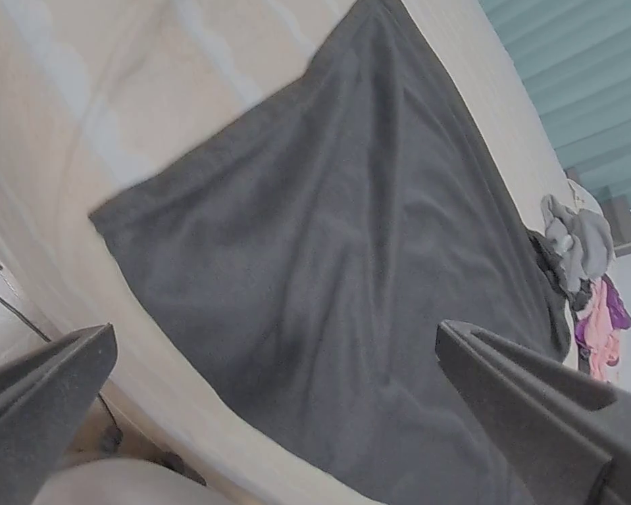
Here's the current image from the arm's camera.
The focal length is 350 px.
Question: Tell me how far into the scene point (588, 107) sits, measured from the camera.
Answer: 53.6 inches

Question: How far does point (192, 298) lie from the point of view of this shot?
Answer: 5.4 inches

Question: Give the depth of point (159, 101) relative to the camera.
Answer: 5.2 inches

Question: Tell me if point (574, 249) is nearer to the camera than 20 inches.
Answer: No

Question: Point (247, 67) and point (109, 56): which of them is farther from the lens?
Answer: Point (247, 67)

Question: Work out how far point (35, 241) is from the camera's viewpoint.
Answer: 5.7 inches

